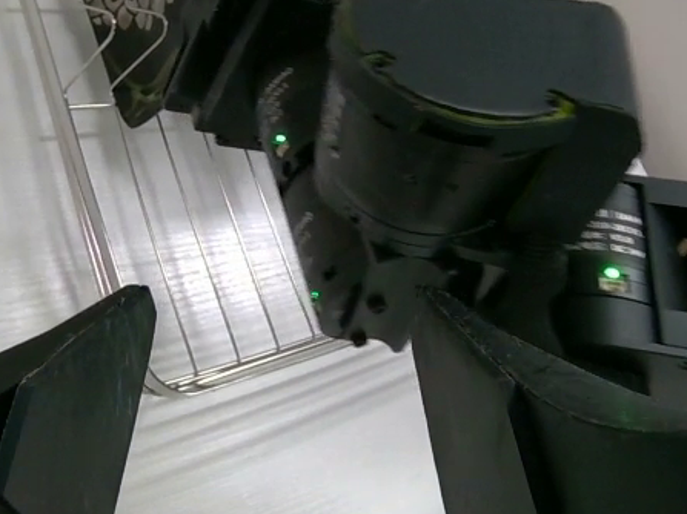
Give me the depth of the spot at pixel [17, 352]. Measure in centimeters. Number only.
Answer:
9.7
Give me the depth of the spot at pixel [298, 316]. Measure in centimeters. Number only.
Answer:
43.4
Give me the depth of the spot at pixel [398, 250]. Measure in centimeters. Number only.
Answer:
16.6
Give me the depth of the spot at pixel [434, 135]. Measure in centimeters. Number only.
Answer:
12.8
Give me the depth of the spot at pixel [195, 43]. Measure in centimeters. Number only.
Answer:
23.0
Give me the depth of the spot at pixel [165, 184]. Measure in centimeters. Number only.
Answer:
42.0
